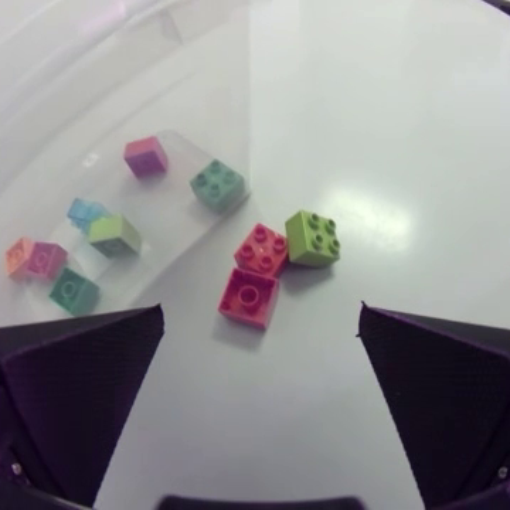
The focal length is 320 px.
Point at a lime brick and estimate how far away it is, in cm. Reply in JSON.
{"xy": [313, 237], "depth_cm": 20.7}
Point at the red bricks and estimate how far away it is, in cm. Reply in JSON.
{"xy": [250, 296], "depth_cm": 21.3}
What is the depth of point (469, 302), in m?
0.204
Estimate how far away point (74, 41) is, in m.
0.199
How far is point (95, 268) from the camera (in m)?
0.182
